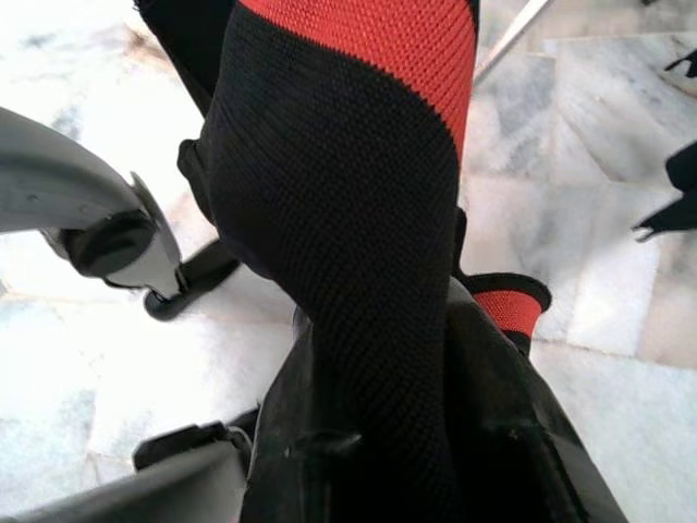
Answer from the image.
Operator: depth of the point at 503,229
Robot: 79 cm
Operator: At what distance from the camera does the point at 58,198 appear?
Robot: 33 cm
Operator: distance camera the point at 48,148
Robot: 31 cm
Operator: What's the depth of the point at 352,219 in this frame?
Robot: 6 cm
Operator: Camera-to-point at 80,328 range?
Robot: 78 cm
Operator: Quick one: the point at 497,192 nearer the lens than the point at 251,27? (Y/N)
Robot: N
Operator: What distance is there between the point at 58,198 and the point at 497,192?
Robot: 69 cm
